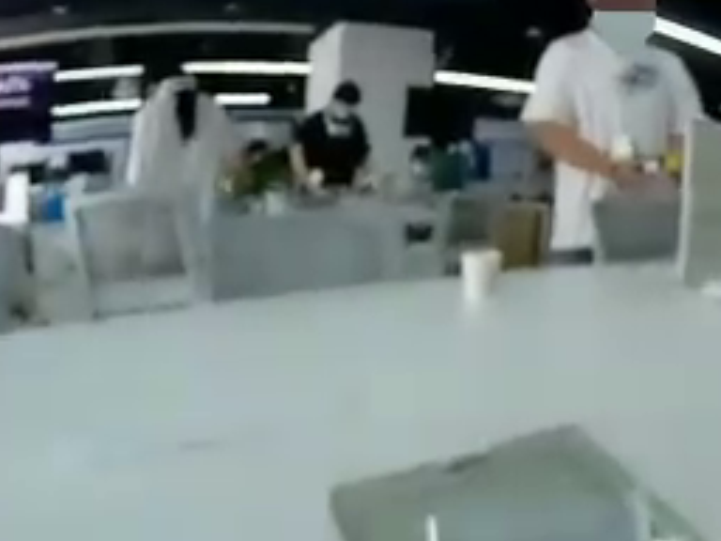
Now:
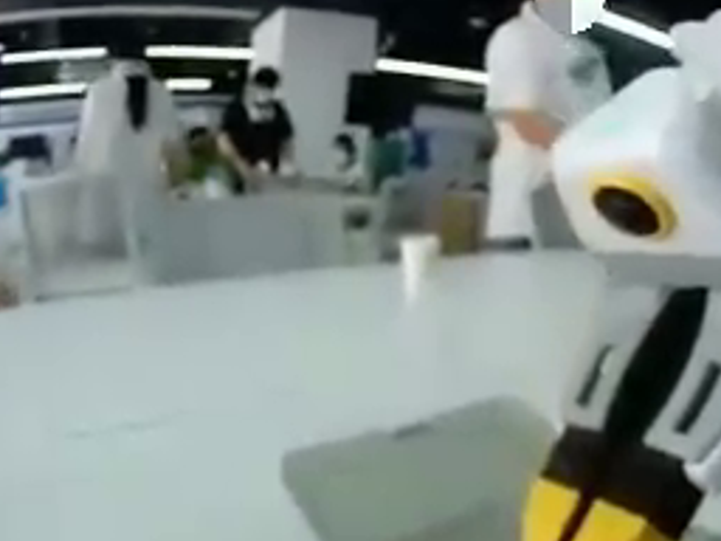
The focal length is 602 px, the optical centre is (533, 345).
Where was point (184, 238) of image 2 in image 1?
[242, 253]
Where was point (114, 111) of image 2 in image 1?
[162, 126]
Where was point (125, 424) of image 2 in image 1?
[175, 444]
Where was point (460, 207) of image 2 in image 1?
[523, 219]
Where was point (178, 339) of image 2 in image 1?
[234, 357]
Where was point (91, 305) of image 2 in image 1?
[147, 321]
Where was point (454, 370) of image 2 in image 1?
[515, 390]
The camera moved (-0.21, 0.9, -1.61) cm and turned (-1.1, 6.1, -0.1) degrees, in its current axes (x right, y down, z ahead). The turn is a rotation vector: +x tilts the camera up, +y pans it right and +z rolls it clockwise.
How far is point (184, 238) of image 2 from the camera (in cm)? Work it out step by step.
Match in image 1: (242, 253)
Lens distortion: too large to triangulate
Estimated depth ≈ 101.5 cm
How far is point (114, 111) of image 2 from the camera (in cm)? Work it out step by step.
Match in image 1: (162, 126)
Lens distortion: too large to triangulate
Estimated depth ≈ 179.1 cm
